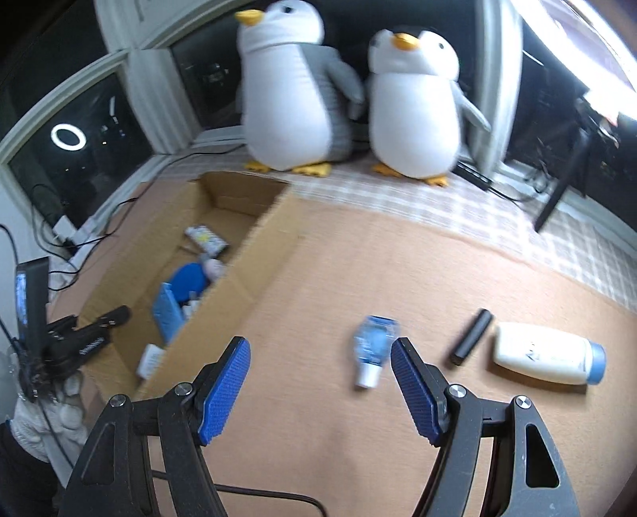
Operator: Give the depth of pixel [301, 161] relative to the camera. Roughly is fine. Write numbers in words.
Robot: thirty-three centimetres
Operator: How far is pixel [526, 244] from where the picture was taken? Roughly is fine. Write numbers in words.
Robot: twenty-one centimetres
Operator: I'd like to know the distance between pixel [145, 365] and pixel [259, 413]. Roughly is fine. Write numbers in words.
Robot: eleven centimetres
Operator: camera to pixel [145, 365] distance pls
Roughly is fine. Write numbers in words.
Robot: seventeen centimetres
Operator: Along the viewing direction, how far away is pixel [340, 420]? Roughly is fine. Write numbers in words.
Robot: sixteen centimetres
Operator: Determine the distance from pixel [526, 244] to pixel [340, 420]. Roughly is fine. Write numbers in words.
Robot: twenty-eight centimetres
